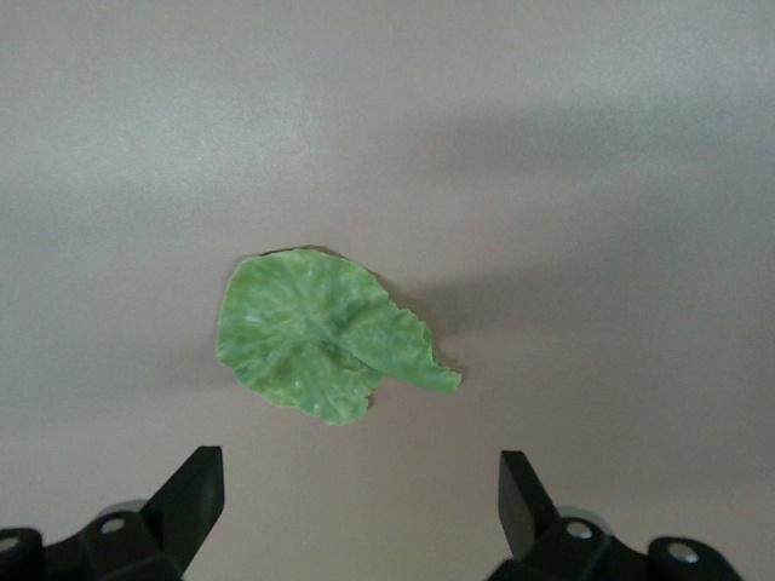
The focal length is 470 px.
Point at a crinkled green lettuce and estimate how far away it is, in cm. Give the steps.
Location: (313, 332)
Opposite edges: (225, 300), (458, 385)
Apparent size = sqrt((458 - 225)^2 + (385 - 300)^2) = 248 px
Actual size: about 14.9 cm
Depth = focal length * actual size / apparent size = 470 * 14.9 / 248 = 28.2 cm
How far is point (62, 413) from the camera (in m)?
0.30
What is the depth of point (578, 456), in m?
0.32
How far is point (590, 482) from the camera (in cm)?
32.4
